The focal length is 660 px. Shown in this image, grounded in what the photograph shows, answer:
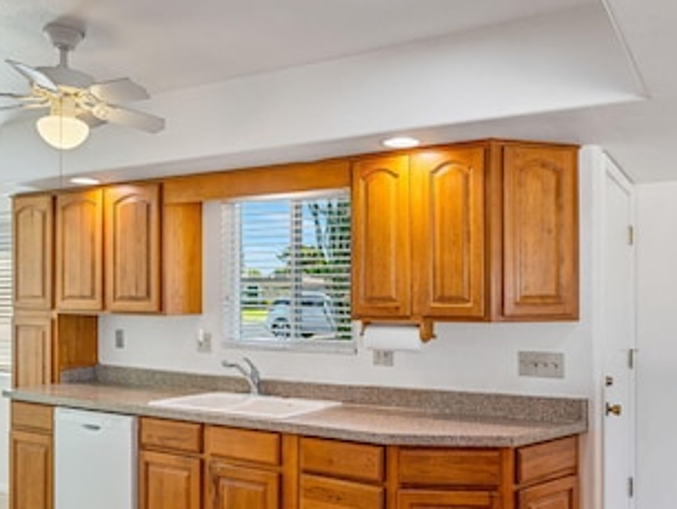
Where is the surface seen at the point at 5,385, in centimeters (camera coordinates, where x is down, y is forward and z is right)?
(102, 521, -255)

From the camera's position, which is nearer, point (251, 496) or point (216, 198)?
point (251, 496)

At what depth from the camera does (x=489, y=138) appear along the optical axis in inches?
113

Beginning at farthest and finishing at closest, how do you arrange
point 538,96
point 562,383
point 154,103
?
point 154,103
point 562,383
point 538,96

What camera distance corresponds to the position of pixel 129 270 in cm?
403

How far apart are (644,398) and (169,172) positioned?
10.0 ft

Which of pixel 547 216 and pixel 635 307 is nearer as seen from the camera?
pixel 547 216

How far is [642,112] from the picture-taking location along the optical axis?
2443 millimetres

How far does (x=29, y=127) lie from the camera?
418 cm

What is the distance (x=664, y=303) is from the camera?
377cm

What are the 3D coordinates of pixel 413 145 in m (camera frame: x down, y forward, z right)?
(-0.49, 3.02, 0.35)

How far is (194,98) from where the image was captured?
11.3ft

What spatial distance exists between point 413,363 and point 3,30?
231 cm

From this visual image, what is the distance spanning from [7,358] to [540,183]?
170 inches

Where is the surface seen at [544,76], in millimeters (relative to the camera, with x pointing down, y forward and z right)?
(-665, 2488, 784)

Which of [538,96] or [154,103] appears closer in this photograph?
[538,96]

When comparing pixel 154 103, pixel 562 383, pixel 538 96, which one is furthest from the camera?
pixel 154 103

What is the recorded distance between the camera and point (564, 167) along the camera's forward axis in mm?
2940

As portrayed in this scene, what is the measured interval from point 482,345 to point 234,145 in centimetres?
155

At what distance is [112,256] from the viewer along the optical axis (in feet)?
13.5

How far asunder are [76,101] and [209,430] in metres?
1.60

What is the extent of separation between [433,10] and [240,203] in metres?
1.92

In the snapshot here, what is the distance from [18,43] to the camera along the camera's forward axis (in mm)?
2897
